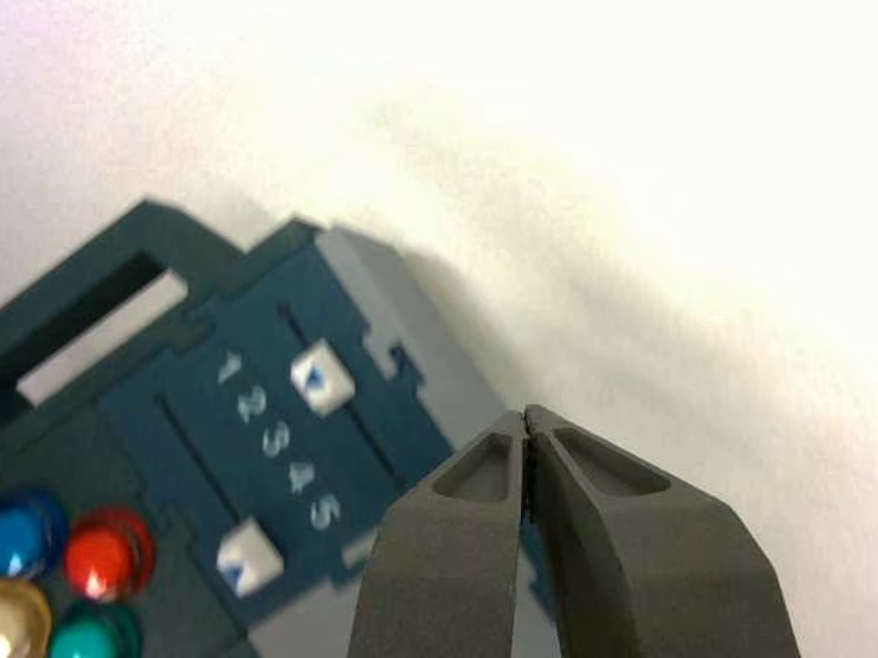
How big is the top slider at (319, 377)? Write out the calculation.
Actual size: about 2.2 cm
Endpoints: (303, 353), (340, 406)
Size in pixels = sqrt((340 - 303)^2 + (406 - 353)^2) = 65 px
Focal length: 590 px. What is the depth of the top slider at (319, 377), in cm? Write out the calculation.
Distance = focal length * actual size / size in pixels = 590 * 2.2 / 65 = 20.0 cm
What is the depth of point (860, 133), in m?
0.275
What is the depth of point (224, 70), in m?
0.297
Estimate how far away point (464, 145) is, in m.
0.289
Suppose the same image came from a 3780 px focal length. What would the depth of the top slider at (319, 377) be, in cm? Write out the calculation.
Distance = focal length * actual size / size in pixels = 3780 * 2.2 / 65 = 127.9 cm
